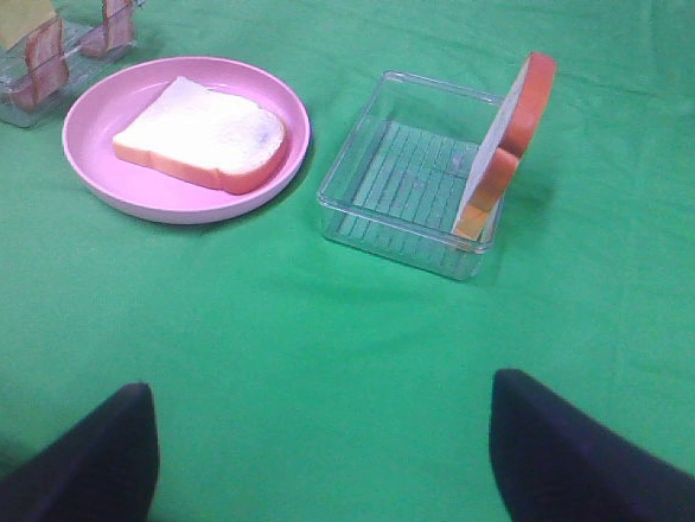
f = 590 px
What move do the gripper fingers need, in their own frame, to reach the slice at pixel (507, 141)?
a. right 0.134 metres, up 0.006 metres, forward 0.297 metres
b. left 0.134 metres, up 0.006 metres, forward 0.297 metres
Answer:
a
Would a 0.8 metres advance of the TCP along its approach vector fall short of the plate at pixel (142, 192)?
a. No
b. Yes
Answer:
a
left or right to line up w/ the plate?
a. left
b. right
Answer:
a
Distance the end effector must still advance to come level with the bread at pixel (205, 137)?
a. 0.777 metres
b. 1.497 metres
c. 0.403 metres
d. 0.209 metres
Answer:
c
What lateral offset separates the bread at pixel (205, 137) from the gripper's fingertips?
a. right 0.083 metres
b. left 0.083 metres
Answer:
b
